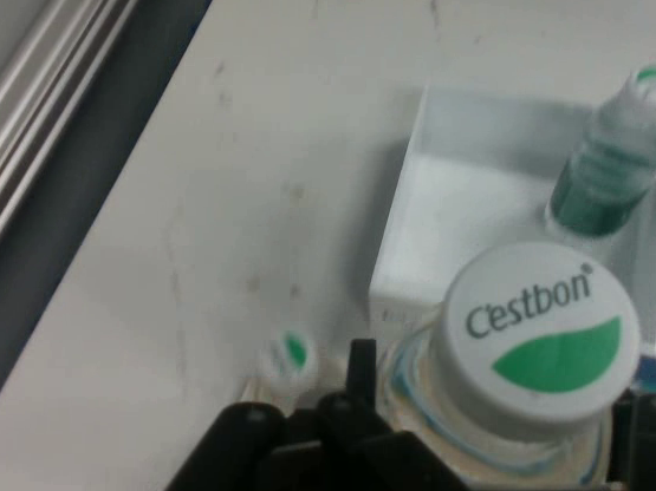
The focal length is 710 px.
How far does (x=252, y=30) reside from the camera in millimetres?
725

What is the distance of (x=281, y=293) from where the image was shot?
0.59 meters

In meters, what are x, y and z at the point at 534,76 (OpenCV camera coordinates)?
(0.195, -0.160, 0.671)

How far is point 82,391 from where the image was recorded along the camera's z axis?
0.56m

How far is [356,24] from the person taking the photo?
718mm

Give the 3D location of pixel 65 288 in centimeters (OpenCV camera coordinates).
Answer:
(-21.9, 3.6, 60.8)

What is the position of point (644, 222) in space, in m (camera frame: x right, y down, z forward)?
(0.253, -0.018, 0.570)

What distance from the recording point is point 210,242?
617mm

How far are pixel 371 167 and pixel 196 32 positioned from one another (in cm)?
24.2

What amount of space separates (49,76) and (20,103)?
0.04 m

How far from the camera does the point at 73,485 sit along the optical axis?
53.3cm

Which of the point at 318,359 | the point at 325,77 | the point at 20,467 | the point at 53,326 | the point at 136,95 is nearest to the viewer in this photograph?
the point at 318,359

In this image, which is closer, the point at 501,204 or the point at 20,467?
the point at 20,467

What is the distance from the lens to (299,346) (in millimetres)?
365

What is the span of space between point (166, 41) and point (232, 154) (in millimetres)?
431

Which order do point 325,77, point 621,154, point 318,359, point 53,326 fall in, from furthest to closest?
point 325,77 → point 53,326 → point 621,154 → point 318,359

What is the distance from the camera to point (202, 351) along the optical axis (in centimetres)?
57.3

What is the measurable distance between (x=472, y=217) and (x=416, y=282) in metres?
0.08

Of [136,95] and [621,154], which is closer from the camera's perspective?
[621,154]

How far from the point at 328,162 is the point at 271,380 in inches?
12.62

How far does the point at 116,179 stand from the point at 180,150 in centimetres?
6.7

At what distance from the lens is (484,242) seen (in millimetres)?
594

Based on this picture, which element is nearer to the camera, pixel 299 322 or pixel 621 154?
pixel 621 154
